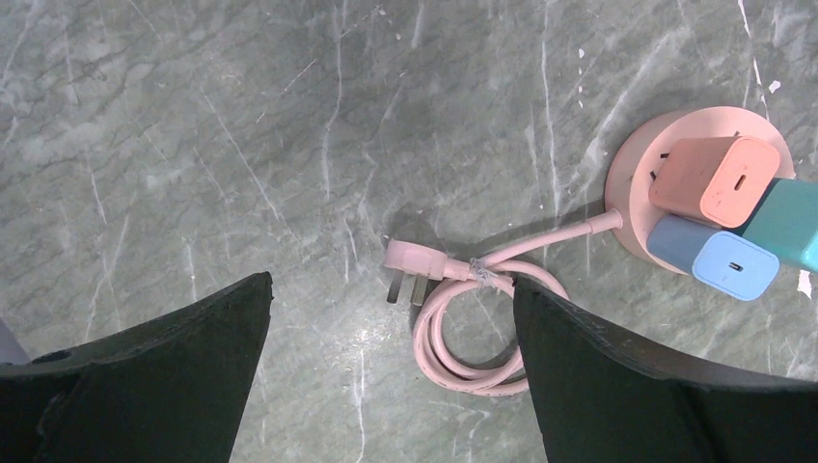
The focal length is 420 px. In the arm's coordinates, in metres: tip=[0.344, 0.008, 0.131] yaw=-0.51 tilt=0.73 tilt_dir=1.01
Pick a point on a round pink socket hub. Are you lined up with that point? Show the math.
Round pink socket hub: at (722, 121)
Going straight down, the gripper lands at: (390, 231)
Offset right in the image ≈ 0.188 m
Offset up in the image ≈ 0.069 m
Image right, in the arm's axes = (cos(yaw), sin(yaw)) = (cos(-0.51), sin(-0.51)) = (0.873, -0.488)
Image up, in the arm's axes = (-sin(yaw), cos(yaw)) = (0.488, 0.873)
Move = offset right × image right + offset up × image up = 0.188 × (0.873, -0.488) + 0.069 × (0.488, 0.873) = (0.198, -0.032) m
Goal = tip + move = (0.344, 0.008) + (0.198, -0.032) = (0.542, -0.024) m
Length of the move = √(0.198² + (-0.032)²) = 0.201 m
Lined up (within 0.02 m)? 0.201 ≥ 0.02, so no
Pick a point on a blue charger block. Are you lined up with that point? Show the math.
Blue charger block: at (705, 251)
Going straight down, the gripper lands at: (390, 231)
Offset right in the image ≈ 0.156 m
Offset up in the image ≈ 0.001 m
Image right, in the arm's axes = (cos(yaw), sin(yaw)) = (cos(-0.51), sin(-0.51)) = (0.873, -0.488)
Image up, in the arm's axes = (-sin(yaw), cos(yaw)) = (0.488, 0.873)
Move = offset right × image right + offset up × image up = 0.156 × (0.873, -0.488) + 0.001 × (0.488, 0.873) = (0.137, -0.075) m
Goal = tip + move = (0.344, 0.008) + (0.137, -0.075) = (0.481, -0.067) m
Length of the move = √(0.137² + (-0.075)²) = 0.156 m
Lined up (within 0.02 m)? 0.156 ≥ 0.02, so no
